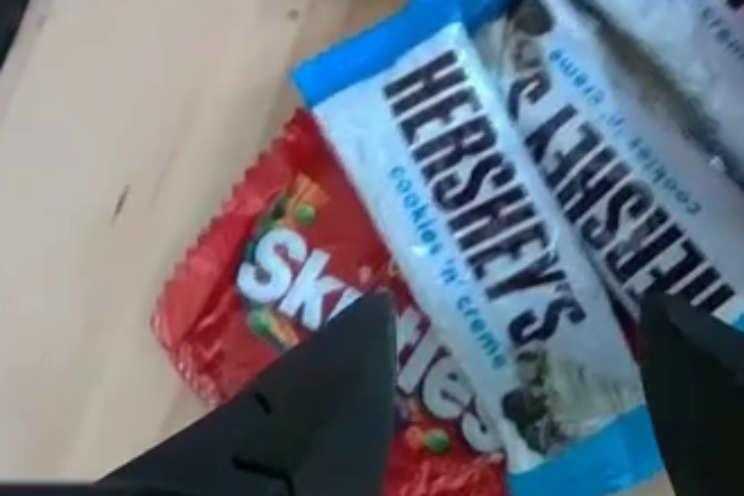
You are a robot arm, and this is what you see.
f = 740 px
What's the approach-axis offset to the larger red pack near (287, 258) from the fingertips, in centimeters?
About 2.9 cm along the axis.

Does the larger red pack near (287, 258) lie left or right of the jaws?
left

